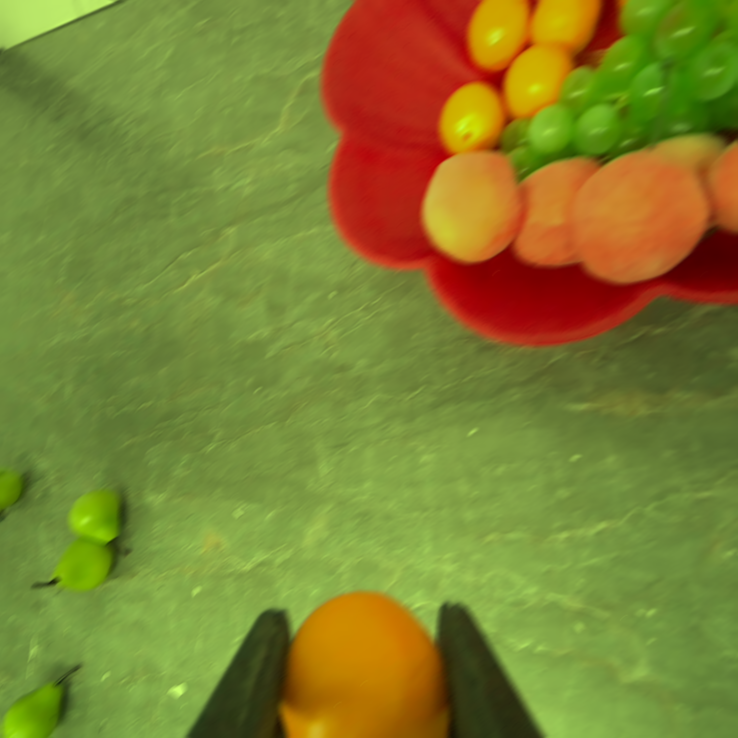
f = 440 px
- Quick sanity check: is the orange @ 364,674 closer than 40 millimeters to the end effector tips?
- yes
